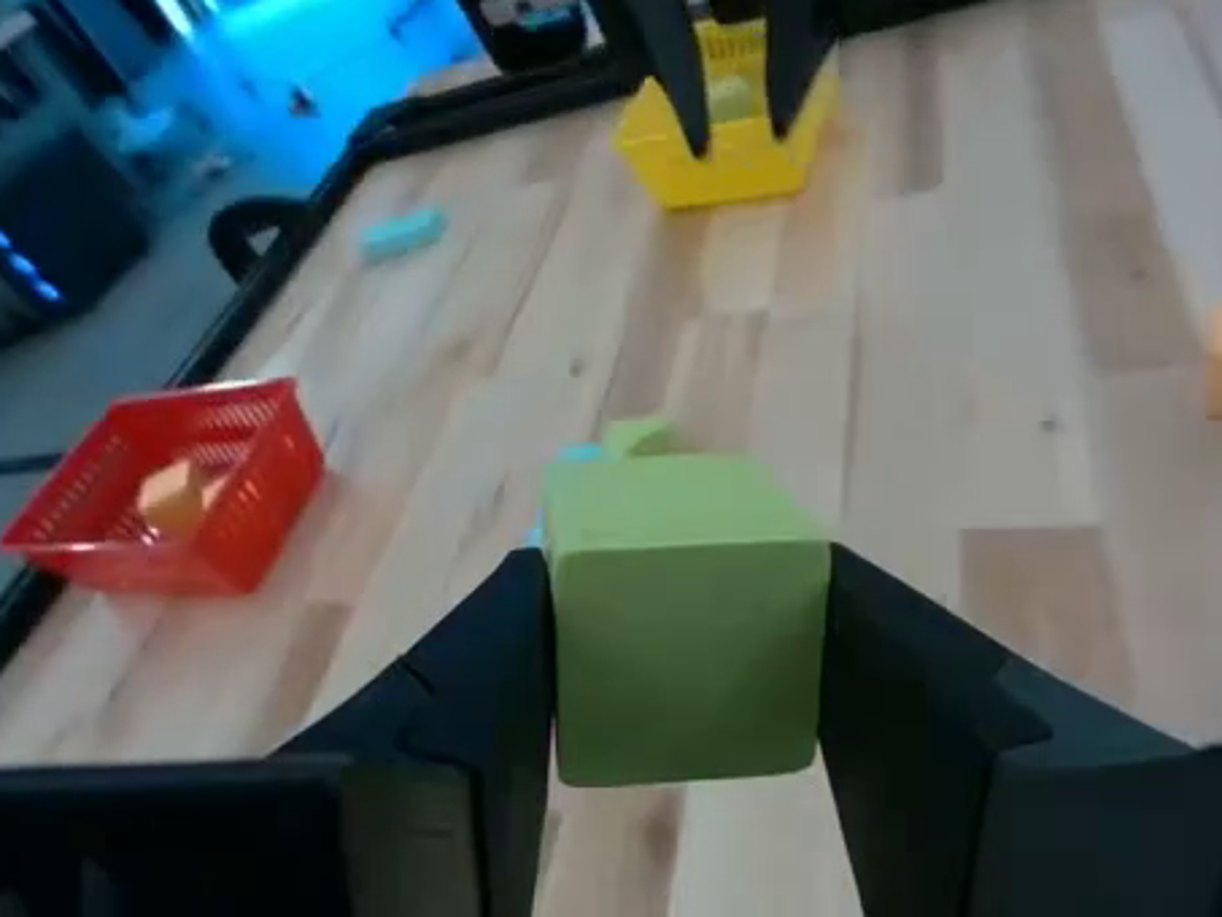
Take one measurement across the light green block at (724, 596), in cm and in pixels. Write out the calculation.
Actual size ~ 2.8 cm
Edge pixels: (555, 607), (827, 590)
Size in the image = sqrt((827 - 555)**2 + (607 - 590)**2) = 273 px
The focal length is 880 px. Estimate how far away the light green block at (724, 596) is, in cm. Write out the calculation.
Distance = focal length * actual size / size in the image = 880 * 2.8 / 273 = 9.0 cm
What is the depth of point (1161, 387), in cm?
32.8
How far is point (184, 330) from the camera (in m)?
2.82
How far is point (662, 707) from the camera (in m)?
0.09
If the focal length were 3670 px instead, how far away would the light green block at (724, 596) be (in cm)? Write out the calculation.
Distance = focal length * actual size / size in the image = 3670 * 2.8 / 273 = 37.6 cm
